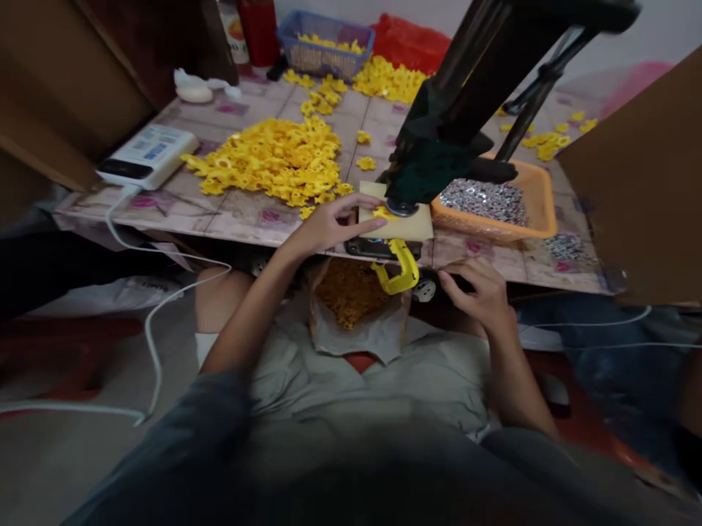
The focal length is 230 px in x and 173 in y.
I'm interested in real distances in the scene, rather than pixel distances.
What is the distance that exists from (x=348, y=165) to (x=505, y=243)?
1.142 ft

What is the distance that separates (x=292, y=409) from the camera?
0.358 metres

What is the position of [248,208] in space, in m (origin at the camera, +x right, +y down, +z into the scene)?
(-0.157, -0.111, 0.355)

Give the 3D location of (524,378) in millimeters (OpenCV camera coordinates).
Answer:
(238, 210, 309)

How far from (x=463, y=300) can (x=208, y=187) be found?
16.79 inches

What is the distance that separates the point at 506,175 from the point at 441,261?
18.0 cm

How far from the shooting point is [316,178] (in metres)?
0.359

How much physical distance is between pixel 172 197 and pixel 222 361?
0.318 metres

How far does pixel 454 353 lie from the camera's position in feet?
1.383

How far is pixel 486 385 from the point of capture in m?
0.380

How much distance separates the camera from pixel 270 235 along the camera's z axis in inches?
13.46

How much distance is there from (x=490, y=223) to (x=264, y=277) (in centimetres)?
35.1

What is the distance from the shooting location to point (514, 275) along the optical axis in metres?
0.378

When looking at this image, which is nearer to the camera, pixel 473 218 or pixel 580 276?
pixel 473 218

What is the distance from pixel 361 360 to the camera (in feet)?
1.756

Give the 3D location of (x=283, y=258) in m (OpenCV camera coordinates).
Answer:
(-0.084, -0.007, 0.290)

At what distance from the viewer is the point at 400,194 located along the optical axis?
9.74 inches

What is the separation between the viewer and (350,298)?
0.806 metres

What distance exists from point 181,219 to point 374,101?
21.74 inches
